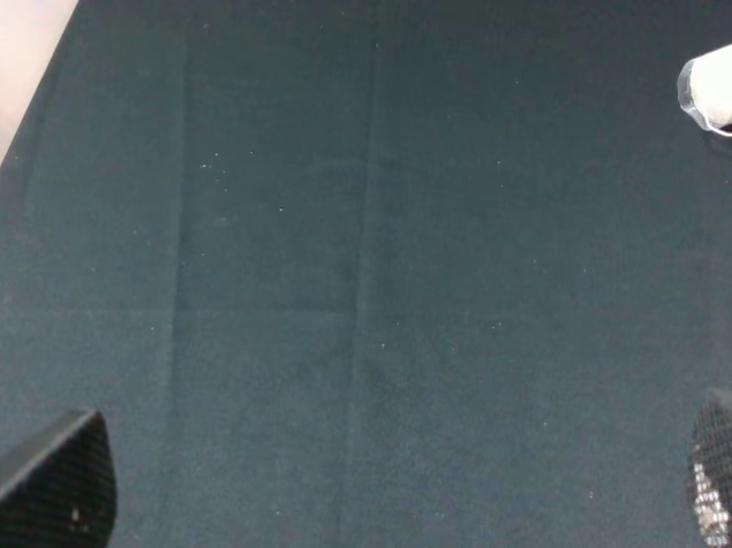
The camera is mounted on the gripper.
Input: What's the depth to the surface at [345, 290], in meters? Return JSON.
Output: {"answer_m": 0.410}
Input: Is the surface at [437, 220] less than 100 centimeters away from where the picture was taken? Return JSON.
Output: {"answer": true}
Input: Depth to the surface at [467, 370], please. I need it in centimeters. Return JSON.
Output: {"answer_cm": 38.6}
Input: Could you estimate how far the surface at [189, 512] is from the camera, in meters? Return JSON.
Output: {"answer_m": 0.346}
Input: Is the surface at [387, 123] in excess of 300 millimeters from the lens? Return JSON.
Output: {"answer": true}
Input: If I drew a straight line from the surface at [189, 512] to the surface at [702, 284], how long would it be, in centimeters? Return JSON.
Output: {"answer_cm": 31.5}
